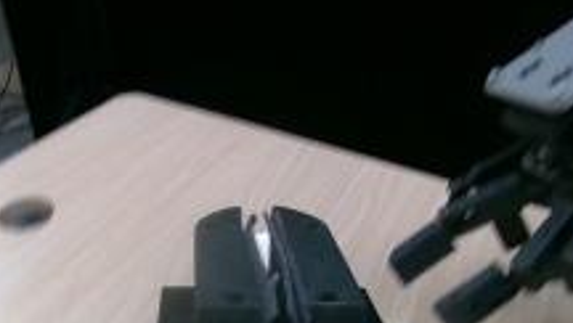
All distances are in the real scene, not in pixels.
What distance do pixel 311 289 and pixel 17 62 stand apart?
148.3cm

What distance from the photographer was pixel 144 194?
1.692 feet

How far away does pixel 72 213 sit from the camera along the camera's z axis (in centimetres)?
48.2

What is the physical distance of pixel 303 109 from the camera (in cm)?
124.6

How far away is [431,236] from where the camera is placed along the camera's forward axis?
0.364 metres

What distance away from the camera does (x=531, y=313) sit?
1.411 ft

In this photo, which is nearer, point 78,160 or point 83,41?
point 78,160

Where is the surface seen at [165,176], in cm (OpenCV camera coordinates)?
(-11.7, 1.4, 54.7)

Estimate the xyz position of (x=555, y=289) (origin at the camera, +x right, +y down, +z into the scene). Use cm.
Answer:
(19.9, 9.8, 45.6)

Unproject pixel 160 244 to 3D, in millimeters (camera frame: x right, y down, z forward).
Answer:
(-104, 68, 459)

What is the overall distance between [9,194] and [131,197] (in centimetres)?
11.3

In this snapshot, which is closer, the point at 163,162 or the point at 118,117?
the point at 163,162

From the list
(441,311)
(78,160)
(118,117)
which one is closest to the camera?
(441,311)

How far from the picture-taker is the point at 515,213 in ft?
1.184

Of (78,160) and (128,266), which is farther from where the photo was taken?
(78,160)

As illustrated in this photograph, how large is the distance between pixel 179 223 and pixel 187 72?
91.6 centimetres

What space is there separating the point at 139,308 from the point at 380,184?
272 mm

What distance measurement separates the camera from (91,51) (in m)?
1.419

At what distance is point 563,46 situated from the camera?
331mm

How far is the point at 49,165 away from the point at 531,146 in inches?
16.48

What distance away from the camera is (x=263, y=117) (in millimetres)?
1302

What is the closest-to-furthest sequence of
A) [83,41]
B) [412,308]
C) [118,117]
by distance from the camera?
[412,308] < [118,117] < [83,41]

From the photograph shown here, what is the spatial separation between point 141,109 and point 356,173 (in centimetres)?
25.8
